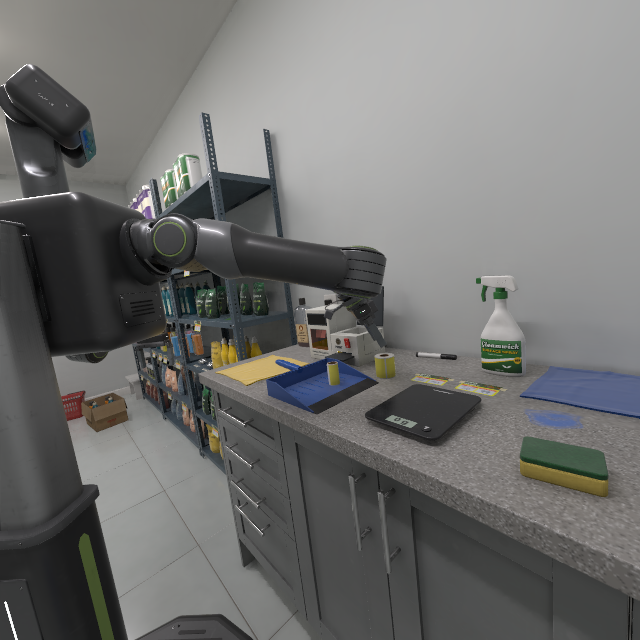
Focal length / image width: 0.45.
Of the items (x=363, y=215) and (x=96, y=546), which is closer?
(x=96, y=546)

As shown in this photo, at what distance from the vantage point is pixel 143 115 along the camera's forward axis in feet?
8.158

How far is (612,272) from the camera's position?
2.381ft

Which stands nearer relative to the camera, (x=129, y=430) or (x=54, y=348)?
(x=54, y=348)

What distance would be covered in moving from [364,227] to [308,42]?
829mm

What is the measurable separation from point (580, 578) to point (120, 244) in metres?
0.840

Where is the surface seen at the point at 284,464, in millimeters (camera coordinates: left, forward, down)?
(105, 897, 427)

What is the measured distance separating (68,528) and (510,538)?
2.154 ft

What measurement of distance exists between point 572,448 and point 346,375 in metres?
0.593

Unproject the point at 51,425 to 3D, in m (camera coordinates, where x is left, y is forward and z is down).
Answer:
(0.415, 0.469, 0.163)

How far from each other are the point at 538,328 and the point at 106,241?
3.444 feet

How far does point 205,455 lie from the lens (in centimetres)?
222.6

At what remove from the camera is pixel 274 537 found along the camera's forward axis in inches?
41.84

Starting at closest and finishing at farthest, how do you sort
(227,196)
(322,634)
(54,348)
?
(54,348) → (322,634) → (227,196)

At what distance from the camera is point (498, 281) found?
79.7cm

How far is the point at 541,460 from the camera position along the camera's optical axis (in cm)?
42.5

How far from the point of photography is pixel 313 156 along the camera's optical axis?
1.382m

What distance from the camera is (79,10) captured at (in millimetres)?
1538

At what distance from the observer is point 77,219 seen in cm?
48.2

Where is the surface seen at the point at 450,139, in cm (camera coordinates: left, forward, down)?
(-40.4, 93.9, -55.8)

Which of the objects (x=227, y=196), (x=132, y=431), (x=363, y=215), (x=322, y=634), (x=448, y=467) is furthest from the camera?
(x=132, y=431)

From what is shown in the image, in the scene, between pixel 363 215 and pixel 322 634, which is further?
pixel 363 215

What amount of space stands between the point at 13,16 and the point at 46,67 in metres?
0.378
